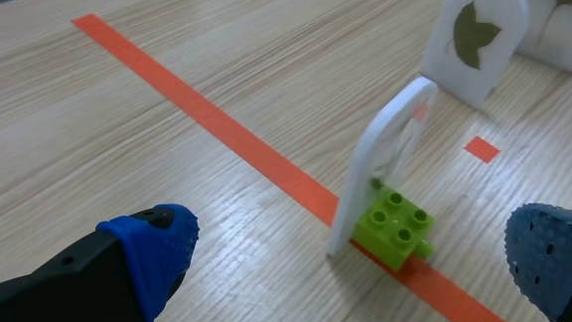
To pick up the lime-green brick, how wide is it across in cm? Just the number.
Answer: 4.1
